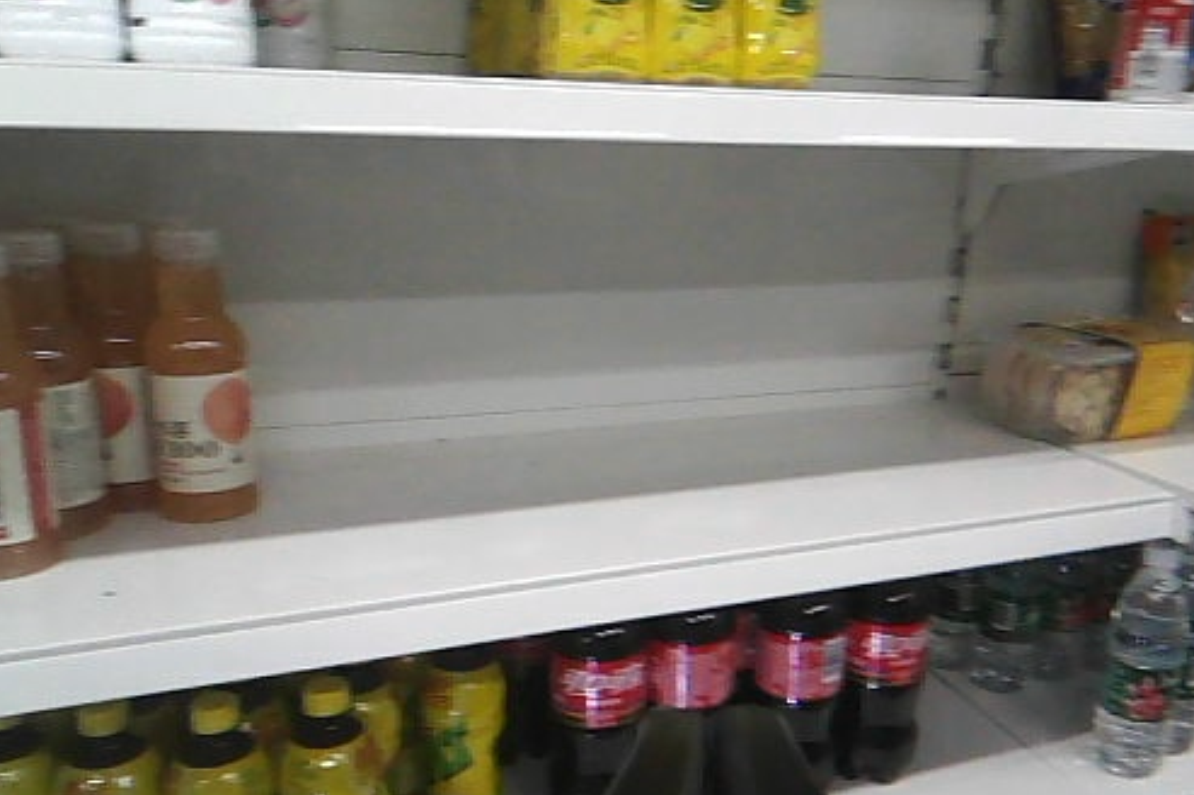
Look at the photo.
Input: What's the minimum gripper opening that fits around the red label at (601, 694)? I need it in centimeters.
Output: 7 cm
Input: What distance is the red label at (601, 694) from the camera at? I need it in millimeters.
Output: 955 mm
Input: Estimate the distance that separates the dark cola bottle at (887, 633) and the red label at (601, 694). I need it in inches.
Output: 10 in
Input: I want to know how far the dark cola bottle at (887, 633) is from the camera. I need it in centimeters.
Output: 103 cm
